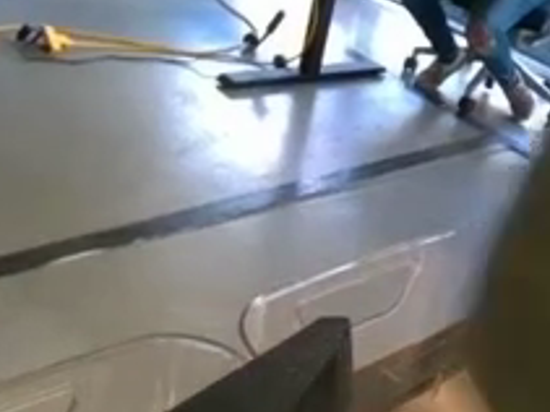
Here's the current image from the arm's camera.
Prompt: What distance separates the spot at pixel [3, 61] from the camera? Round it.
Response: Approximately 3.0 meters.

Prompt: Determine whether the spot at pixel [160, 29] or the spot at pixel [9, 139] is closer to the camera.
Response: Going with the spot at pixel [9, 139].

Prompt: How far are the spot at pixel [3, 61] and the spot at pixel [181, 147] from each other? Round it.
Response: Straight line: 0.7 meters.

Prompt: In this picture, how far from the camera is the spot at pixel [295, 254]? Round it.
Response: That's 2.3 meters.

Prompt: Can you tell if the spot at pixel [530, 121] is closer to the camera than the spot at pixel [181, 147]? (yes/no)
Response: No.

Prompt: The spot at pixel [19, 118] is how far from the camera? Round it.
Response: Looks like 2.6 meters.

